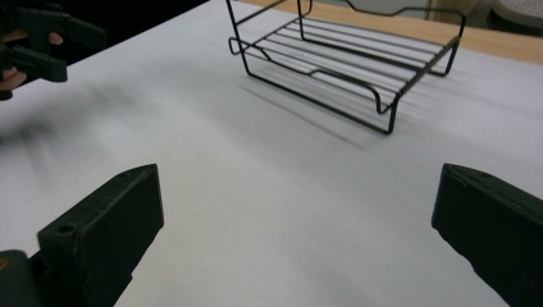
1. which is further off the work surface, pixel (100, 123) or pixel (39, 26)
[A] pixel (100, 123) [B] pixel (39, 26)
[B] pixel (39, 26)
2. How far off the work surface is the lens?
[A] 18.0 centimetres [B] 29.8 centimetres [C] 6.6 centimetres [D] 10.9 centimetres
[A] 18.0 centimetres
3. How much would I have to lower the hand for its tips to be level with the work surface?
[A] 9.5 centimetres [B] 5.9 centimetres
[A] 9.5 centimetres
